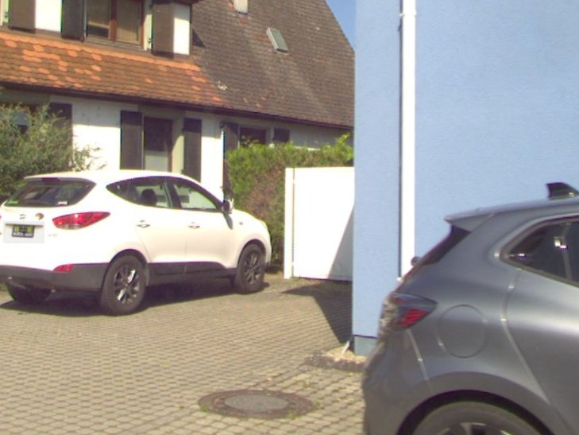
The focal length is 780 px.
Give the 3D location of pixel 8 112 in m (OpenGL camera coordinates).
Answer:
(-3.88, 1.38, -10.34)

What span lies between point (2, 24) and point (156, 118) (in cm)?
343

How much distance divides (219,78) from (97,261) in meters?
9.04

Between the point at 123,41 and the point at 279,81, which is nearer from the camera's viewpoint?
the point at 123,41

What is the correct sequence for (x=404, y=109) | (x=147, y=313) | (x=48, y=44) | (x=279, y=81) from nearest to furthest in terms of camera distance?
(x=404, y=109)
(x=147, y=313)
(x=48, y=44)
(x=279, y=81)

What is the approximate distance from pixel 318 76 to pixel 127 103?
706cm

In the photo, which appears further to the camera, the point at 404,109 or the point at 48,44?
the point at 48,44

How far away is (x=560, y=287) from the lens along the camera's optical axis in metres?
3.09

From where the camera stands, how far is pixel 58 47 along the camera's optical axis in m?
13.8

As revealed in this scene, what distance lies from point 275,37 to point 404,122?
13.7 meters

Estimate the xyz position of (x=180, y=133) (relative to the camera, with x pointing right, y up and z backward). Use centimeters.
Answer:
(-221, 161, -1552)

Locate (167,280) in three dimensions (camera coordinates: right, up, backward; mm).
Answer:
(-1541, -753, -9660)

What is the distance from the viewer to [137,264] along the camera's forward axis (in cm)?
909

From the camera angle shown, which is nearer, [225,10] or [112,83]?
[112,83]

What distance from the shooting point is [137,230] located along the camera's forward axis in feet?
29.8

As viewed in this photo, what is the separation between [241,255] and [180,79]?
19.7 feet

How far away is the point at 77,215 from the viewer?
8.49 meters

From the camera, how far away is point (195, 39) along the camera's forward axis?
17.2m

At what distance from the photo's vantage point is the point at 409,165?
6.33m

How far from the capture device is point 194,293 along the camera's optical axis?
436 inches

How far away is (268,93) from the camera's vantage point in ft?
58.8

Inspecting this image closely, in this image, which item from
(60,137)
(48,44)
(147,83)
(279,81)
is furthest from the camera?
(279,81)

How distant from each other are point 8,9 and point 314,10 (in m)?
11.0
